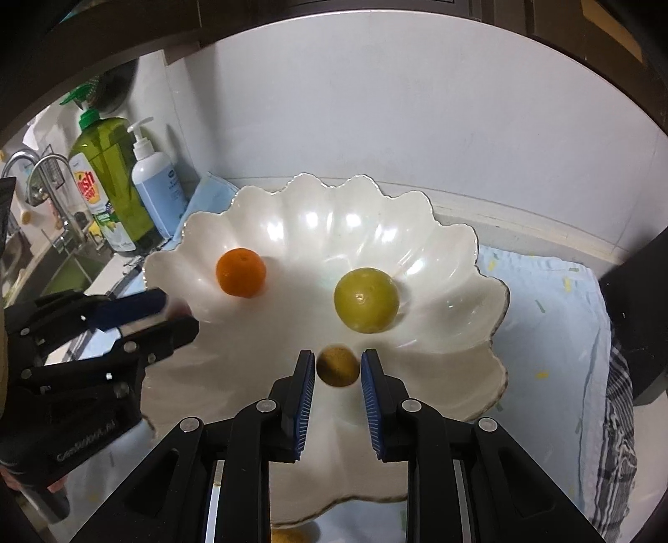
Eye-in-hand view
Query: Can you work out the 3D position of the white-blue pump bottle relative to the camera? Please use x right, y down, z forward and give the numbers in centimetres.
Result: [-23.1, -13.0, 24.6]
